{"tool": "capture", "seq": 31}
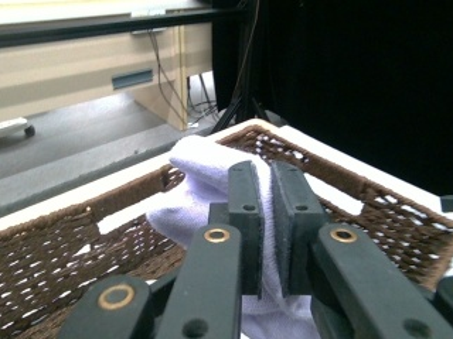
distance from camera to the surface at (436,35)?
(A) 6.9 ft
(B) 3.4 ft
(B)
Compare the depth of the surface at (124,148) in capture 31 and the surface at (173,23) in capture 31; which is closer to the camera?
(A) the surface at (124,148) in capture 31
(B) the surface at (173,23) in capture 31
(B)
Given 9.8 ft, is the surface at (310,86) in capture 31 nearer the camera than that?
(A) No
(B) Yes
(B)
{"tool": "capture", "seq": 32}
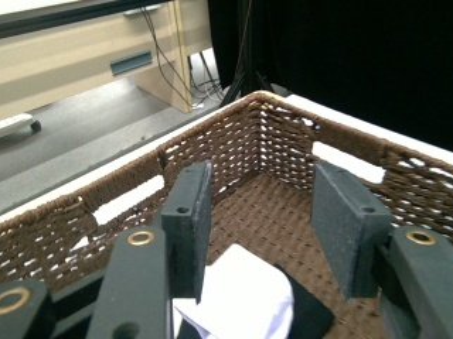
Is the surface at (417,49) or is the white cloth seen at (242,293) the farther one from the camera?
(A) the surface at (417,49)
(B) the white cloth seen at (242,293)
(A)
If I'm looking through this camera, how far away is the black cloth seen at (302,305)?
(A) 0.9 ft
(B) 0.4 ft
(A)
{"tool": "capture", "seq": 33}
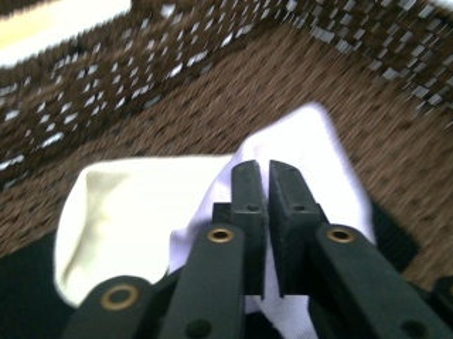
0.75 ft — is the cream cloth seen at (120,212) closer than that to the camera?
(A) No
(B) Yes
(B)
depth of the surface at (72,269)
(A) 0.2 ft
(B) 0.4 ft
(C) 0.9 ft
(B)
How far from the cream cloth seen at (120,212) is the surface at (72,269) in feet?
0.1 ft
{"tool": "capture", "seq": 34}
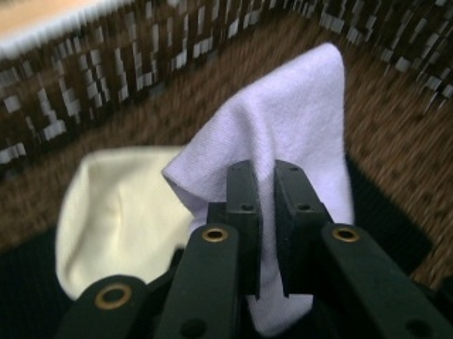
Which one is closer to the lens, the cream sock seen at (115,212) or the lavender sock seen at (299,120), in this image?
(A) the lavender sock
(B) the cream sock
(A)
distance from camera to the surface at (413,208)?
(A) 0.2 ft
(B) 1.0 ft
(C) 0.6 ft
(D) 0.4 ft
(C)
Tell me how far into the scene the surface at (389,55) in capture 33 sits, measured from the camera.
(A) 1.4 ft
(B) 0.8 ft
(B)
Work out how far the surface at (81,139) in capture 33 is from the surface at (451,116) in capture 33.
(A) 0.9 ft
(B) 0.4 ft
(A)
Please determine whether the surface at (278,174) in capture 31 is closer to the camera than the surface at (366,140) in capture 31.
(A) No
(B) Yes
(B)
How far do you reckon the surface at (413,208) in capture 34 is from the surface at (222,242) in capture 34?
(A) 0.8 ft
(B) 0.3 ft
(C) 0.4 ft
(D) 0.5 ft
(D)
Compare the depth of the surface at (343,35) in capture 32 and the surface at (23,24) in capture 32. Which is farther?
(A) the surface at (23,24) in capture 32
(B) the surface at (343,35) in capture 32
(B)
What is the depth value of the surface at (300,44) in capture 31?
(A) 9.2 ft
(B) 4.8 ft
(B)
